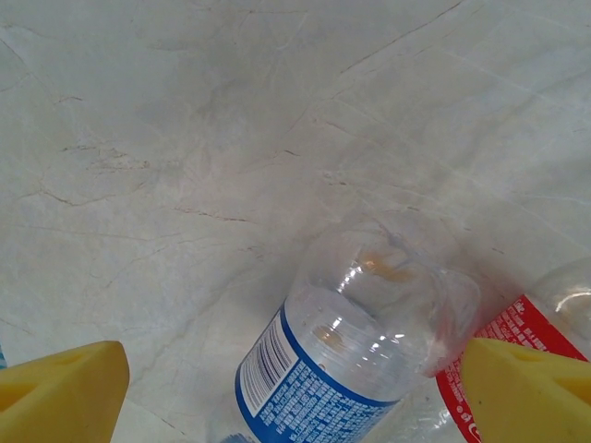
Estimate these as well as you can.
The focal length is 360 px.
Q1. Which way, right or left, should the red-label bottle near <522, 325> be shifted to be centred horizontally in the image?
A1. left

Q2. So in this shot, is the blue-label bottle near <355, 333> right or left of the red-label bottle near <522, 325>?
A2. left

